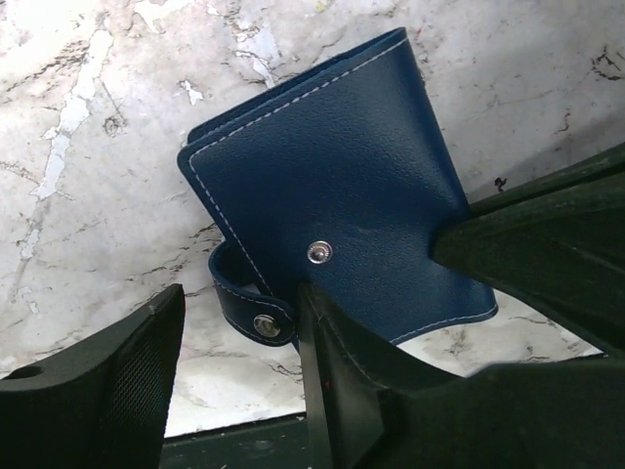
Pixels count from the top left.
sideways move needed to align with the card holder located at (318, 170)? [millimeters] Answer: Approximately 26 millimeters right.
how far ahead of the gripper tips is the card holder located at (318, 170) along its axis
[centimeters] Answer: 2.0 centimeters.
